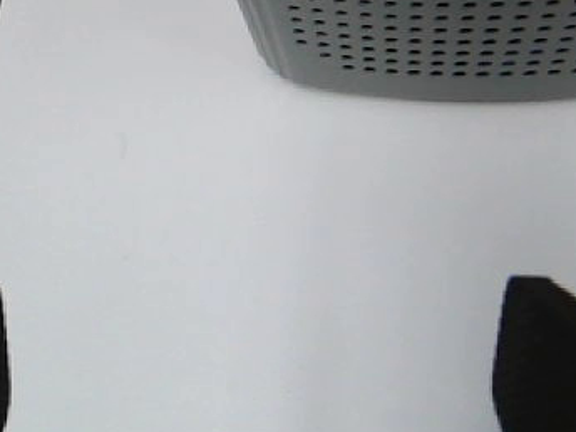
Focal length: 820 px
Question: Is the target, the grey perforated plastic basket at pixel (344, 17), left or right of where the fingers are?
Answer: right

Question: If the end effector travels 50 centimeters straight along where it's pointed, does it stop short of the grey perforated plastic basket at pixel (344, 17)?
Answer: no

